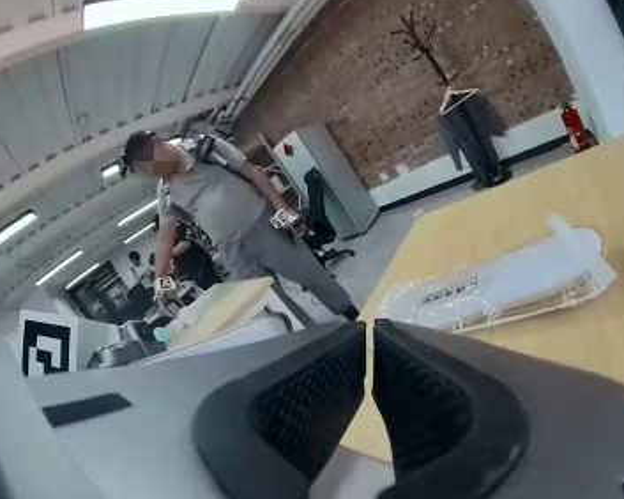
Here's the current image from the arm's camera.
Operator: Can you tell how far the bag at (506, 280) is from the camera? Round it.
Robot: 12 in.
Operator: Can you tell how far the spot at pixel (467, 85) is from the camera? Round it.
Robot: 75 in.
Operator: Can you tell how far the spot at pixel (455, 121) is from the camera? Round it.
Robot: 77 in.
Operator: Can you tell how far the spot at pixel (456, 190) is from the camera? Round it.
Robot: 100 in.
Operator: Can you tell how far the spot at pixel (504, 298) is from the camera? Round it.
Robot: 12 in.
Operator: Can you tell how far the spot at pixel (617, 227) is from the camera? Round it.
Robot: 8 in.
